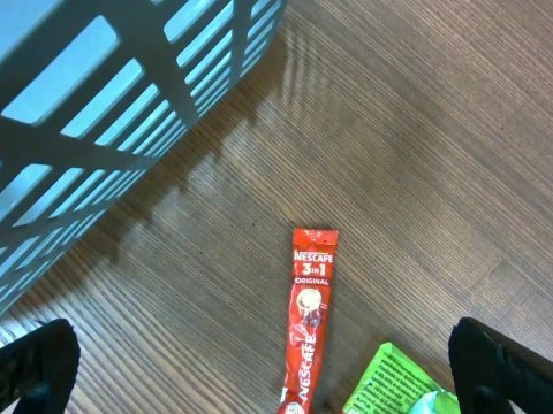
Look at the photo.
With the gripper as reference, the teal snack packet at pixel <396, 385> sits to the right.
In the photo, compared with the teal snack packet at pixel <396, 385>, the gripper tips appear higher.
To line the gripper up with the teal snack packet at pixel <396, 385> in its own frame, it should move 10 centimeters to the right and 17 centimeters down.
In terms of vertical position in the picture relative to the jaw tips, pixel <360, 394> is further down.
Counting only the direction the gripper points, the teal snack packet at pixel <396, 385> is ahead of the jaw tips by 12 centimeters.
